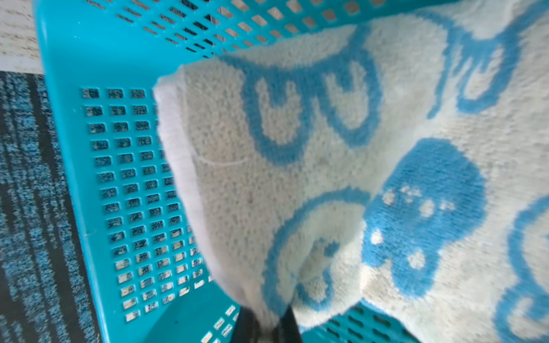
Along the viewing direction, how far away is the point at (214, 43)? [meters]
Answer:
0.142 m, roughly.
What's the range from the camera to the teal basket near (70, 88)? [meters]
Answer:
Maybe 0.139 m.
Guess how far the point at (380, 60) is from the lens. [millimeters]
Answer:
Somewhere near 70 mm.
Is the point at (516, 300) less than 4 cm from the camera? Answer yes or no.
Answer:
No
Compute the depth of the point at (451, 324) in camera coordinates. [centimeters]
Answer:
Its depth is about 9.8 cm.
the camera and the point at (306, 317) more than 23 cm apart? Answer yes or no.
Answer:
No
